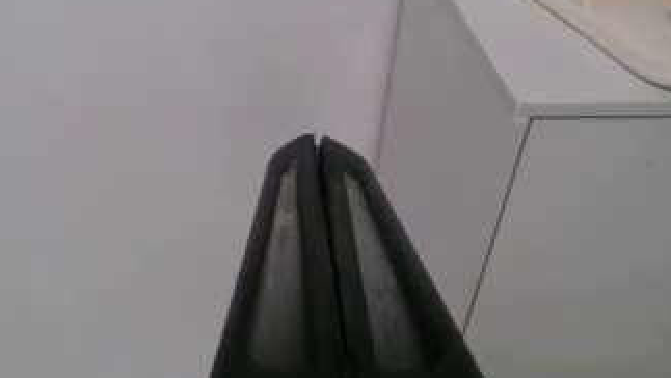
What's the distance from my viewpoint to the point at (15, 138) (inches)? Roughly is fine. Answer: around 25 inches
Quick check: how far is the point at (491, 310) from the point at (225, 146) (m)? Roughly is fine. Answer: around 0.32 meters
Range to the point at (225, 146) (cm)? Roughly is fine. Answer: around 68 centimeters
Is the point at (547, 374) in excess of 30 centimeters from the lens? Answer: yes
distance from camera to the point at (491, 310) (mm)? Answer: around 482 millimeters
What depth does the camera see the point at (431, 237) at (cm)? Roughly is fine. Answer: around 55 centimeters
